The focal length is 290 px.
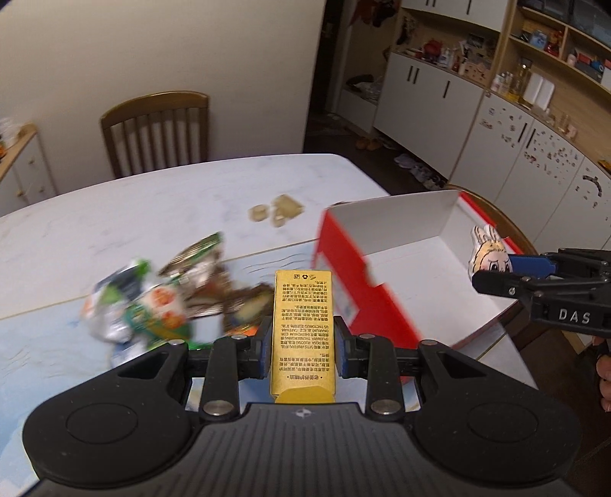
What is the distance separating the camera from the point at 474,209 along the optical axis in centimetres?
41.2

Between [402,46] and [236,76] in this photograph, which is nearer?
[236,76]

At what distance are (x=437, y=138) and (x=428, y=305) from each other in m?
2.01

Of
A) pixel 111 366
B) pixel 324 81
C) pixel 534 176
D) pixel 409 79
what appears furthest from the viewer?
pixel 324 81

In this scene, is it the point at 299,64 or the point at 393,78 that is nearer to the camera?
the point at 299,64

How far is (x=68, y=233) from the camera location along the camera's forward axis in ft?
1.28

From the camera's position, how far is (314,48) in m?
1.07

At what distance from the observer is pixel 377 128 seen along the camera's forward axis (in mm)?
2472

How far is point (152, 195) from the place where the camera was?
0.48 metres

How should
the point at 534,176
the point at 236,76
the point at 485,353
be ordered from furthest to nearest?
1. the point at 534,176
2. the point at 236,76
3. the point at 485,353

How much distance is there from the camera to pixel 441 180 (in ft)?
6.78

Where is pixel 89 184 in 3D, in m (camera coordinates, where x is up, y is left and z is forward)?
(0.317, 0.970, 1.006)

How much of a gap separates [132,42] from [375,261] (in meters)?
1.14

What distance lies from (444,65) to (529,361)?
2.31 meters

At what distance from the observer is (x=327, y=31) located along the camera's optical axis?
230.0 centimetres

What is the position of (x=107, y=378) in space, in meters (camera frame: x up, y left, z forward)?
(-0.035, 0.055, 0.061)

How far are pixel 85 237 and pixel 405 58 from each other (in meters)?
2.51

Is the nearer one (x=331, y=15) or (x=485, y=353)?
(x=485, y=353)

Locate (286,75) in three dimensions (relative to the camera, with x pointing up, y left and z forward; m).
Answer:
(0.815, 0.073, 1.119)

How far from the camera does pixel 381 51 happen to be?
2323 millimetres

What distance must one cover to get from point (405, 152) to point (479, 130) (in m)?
0.92

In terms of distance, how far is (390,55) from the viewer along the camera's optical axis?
198.6 centimetres

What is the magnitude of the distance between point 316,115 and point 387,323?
121.42 inches
